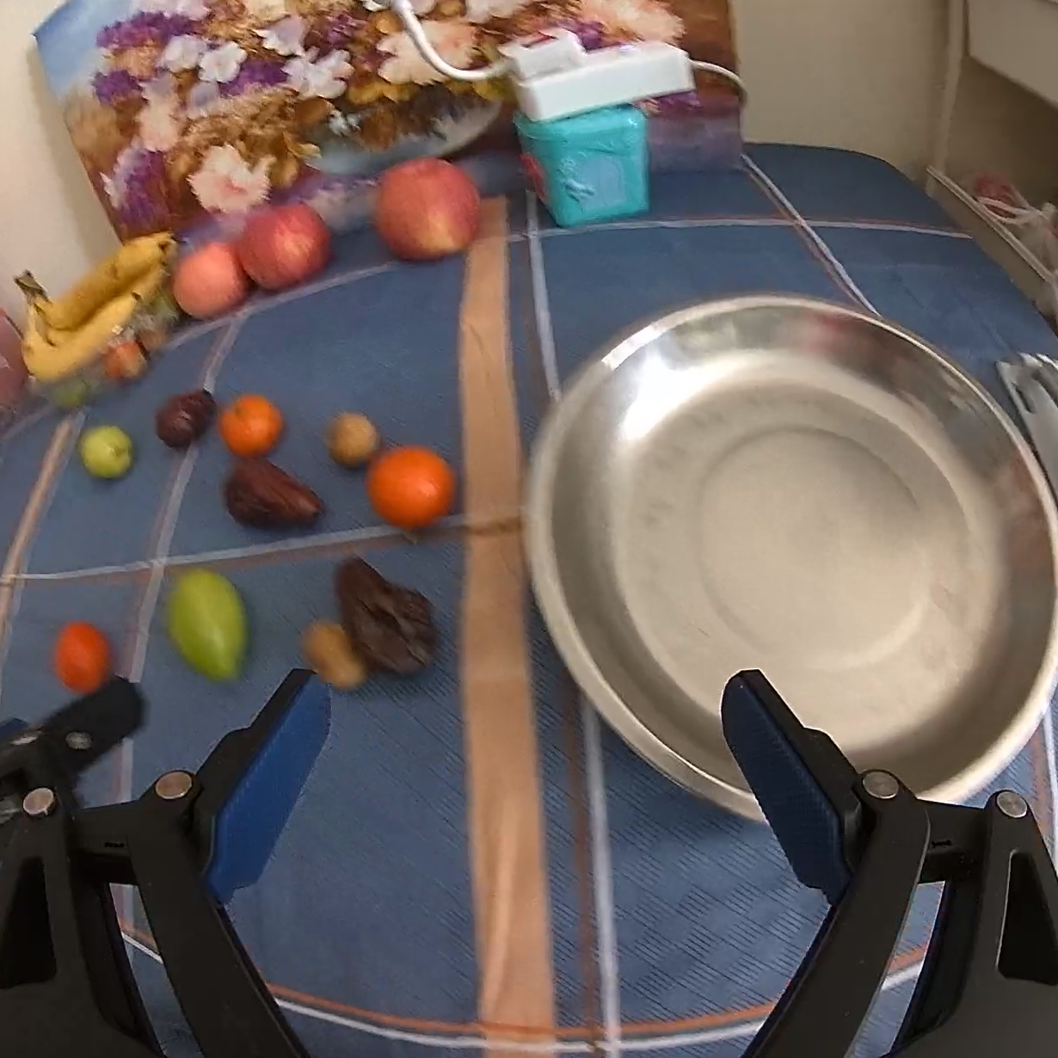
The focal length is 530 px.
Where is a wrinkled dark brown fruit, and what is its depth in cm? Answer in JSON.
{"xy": [388, 621], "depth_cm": 18.0}
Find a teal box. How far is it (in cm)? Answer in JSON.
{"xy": [584, 163], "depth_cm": 28.6}
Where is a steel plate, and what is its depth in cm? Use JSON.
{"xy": [775, 485], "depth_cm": 21.0}
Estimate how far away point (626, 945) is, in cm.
13.6
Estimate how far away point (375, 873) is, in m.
0.16
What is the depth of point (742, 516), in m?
0.21
